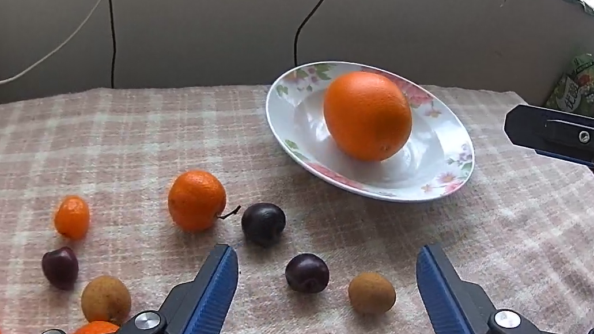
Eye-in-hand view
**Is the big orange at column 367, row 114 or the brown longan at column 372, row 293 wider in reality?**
big orange

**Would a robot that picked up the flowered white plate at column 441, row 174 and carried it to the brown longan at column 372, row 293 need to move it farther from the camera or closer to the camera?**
closer

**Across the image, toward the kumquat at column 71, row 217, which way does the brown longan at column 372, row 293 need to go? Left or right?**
left

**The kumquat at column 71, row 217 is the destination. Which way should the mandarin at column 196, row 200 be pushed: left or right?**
left

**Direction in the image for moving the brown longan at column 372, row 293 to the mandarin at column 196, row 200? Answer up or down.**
up

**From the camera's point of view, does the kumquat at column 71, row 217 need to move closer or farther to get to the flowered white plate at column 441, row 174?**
farther

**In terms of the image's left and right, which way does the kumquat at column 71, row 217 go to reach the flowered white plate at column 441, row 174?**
right

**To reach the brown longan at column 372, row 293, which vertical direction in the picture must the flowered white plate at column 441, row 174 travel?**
down

